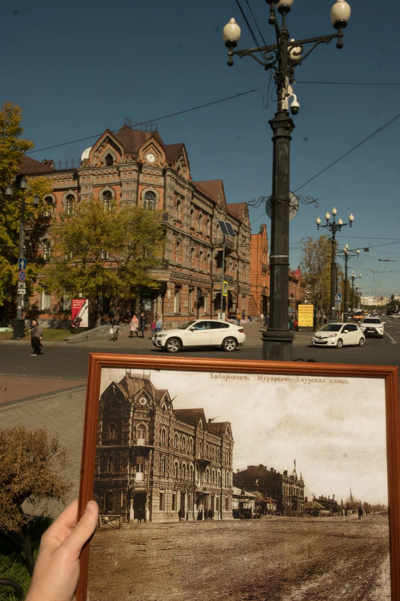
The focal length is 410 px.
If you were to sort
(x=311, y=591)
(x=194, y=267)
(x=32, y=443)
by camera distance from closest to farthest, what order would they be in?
(x=311, y=591) < (x=32, y=443) < (x=194, y=267)

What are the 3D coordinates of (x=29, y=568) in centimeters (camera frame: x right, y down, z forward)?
(-123, 192, 293)

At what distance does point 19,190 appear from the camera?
31.6 metres

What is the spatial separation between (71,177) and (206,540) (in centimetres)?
3725

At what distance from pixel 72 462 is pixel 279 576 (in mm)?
4743

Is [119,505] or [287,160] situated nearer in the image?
[119,505]

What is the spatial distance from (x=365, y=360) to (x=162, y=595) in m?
18.3

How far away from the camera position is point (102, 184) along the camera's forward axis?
3338 centimetres

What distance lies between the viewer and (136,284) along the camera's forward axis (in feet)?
95.9

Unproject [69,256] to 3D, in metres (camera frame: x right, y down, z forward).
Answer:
(-9.12, -3.08, 28.42)

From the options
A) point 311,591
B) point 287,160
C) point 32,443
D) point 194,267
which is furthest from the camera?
point 194,267

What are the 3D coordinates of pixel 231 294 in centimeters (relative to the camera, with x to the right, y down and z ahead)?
(399, -80, 5128)

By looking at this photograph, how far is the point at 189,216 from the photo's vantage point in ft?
125

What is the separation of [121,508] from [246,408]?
56cm

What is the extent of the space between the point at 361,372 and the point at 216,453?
598 mm

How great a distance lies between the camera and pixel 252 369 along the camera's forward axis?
1.46 m

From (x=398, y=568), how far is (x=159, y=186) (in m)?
33.9

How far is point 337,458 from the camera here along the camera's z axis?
1.47 metres

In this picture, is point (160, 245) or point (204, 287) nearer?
point (160, 245)

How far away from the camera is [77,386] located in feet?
36.0

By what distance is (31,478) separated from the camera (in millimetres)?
2674

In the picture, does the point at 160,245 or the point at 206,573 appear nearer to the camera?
the point at 206,573

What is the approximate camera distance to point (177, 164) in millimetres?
35438
